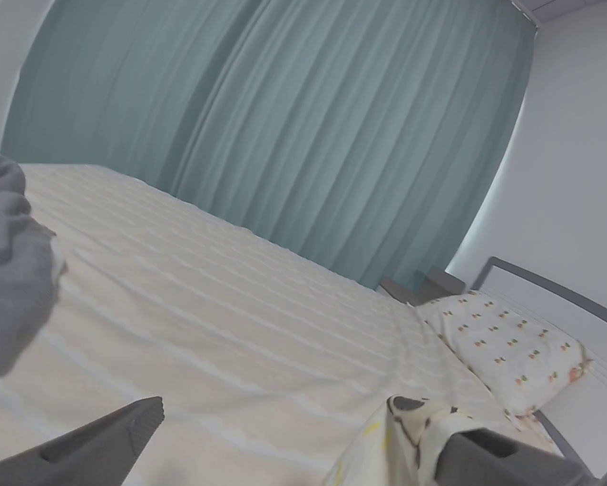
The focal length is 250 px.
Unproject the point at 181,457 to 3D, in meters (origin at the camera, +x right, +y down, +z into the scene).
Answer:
(-0.089, 0.158, 0.127)

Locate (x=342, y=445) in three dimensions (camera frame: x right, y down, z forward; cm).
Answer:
(4.7, 21.1, 20.7)

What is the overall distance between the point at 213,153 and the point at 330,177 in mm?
629

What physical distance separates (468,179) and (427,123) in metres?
0.43

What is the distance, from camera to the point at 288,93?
1199 millimetres

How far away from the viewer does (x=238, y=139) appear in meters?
1.23

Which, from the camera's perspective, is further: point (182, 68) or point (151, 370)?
point (182, 68)

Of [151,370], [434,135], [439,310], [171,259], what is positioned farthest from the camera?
[434,135]

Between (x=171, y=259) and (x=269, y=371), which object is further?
(x=171, y=259)

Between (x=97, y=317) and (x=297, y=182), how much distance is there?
3.882ft

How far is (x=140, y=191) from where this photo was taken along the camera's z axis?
2.677 ft

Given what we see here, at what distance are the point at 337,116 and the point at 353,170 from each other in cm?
30.1

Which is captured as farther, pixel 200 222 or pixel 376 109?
pixel 376 109

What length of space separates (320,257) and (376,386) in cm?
105.5

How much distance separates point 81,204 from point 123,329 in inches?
18.12

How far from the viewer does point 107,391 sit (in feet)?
0.47

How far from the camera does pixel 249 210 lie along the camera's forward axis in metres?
1.30

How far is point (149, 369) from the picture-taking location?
191 millimetres

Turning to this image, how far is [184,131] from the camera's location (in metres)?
1.18

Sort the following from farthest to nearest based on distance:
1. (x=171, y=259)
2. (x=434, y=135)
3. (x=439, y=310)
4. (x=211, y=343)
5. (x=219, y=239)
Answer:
1. (x=434, y=135)
2. (x=439, y=310)
3. (x=219, y=239)
4. (x=171, y=259)
5. (x=211, y=343)

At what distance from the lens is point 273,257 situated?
2.690 feet

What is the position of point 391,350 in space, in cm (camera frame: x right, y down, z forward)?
(21.0, 24.5, 52.9)

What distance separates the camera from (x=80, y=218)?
39.7 cm
